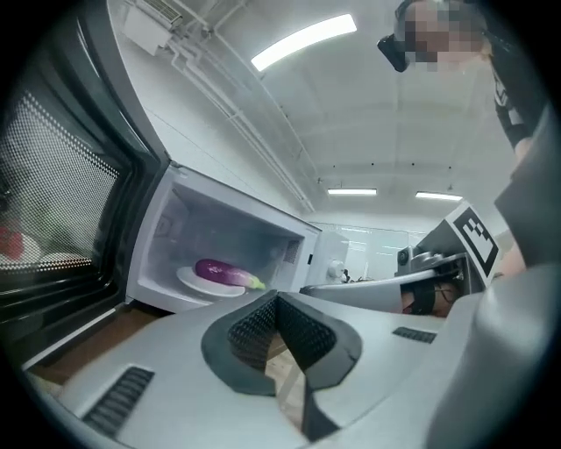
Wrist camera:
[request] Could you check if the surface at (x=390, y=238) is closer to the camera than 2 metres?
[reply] Nope.
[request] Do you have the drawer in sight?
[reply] Nope.
